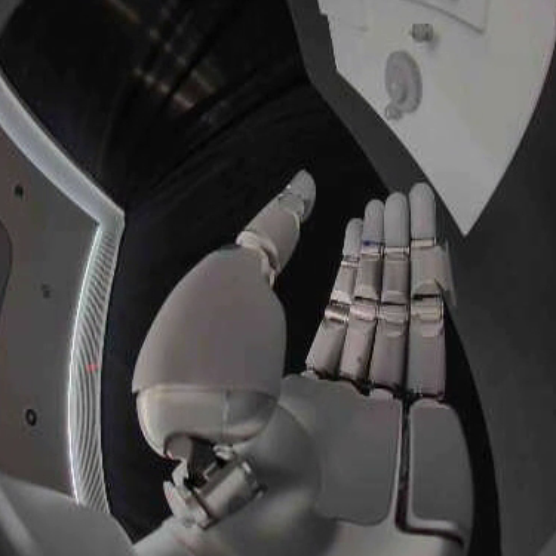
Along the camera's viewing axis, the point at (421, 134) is 18.3 cm out.
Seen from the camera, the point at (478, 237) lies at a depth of 15.1 cm.
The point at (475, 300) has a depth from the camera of 18.5 cm.
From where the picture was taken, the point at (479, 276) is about 16.6 cm away.
